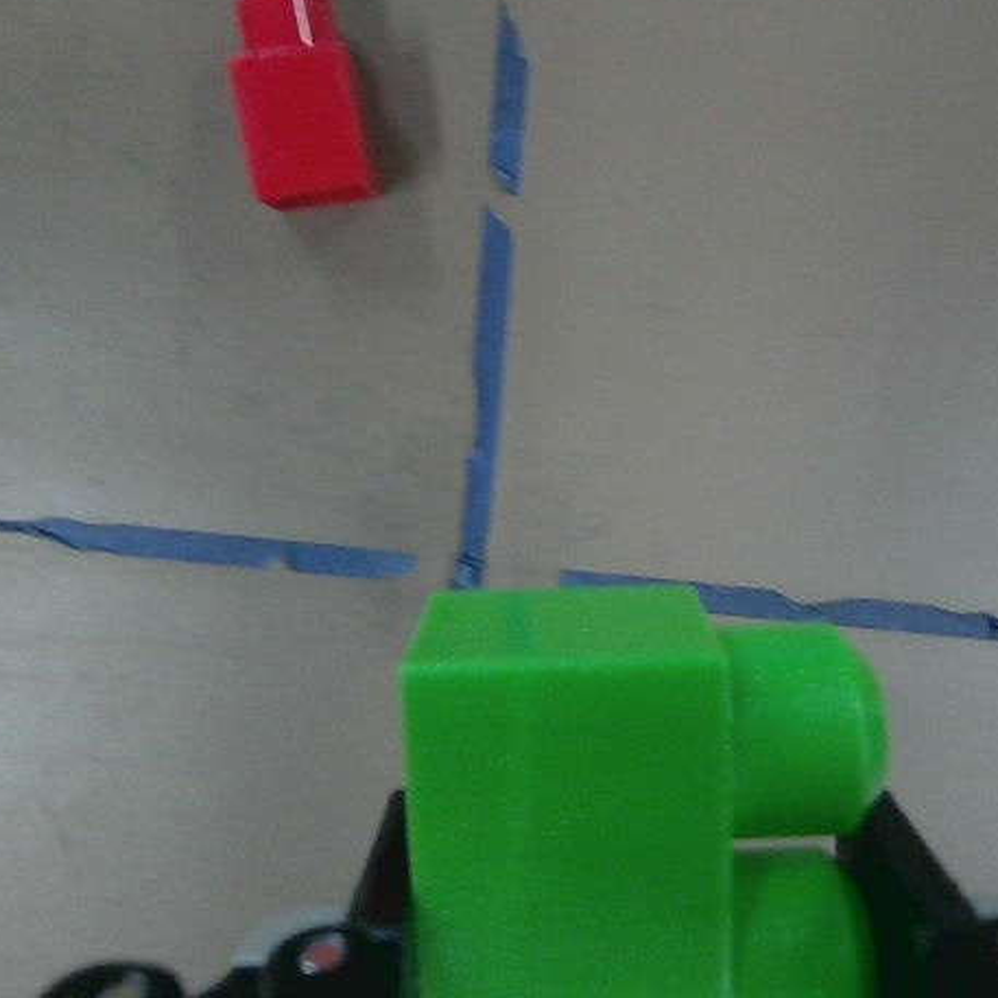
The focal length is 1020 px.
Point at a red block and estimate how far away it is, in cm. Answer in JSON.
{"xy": [293, 79], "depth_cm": 26.8}
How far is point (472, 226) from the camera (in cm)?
30.8
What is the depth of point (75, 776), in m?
0.332
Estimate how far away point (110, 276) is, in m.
0.305
